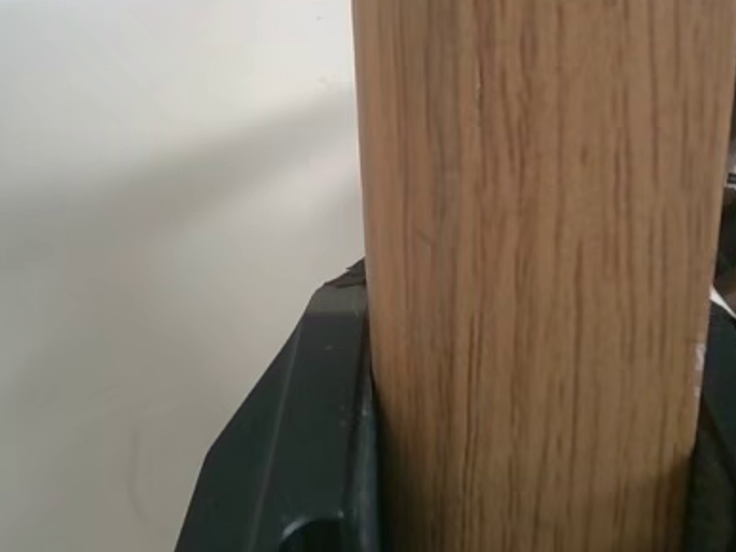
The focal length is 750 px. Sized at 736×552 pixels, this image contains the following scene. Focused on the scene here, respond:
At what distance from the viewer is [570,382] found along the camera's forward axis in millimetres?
64

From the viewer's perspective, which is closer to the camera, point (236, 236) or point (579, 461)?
point (579, 461)

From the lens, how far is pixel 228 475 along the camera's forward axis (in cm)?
6.4

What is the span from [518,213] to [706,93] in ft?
0.06

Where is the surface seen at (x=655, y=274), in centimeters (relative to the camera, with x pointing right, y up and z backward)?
(2.4, 0.0, -6.2)

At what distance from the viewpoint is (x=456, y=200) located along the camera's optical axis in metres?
0.06

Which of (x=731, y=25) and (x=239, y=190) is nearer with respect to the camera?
(x=731, y=25)

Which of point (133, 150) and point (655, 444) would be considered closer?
point (655, 444)

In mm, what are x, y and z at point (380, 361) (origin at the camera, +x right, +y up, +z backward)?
(1, -8, -69)

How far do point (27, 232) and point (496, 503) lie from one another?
16.8 centimetres

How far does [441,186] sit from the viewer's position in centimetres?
6.2

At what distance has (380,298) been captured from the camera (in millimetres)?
68

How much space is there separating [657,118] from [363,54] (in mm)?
26

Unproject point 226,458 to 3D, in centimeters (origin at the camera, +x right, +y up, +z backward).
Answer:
(-1.2, -1.5, -6.5)

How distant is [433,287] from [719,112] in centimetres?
2.8

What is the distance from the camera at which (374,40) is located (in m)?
0.06

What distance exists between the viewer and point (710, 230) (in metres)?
0.06

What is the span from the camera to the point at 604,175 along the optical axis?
0.06 metres

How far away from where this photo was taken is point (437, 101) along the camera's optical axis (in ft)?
0.20

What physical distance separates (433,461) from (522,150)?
2.9 cm

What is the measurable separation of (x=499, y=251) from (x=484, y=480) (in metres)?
0.02
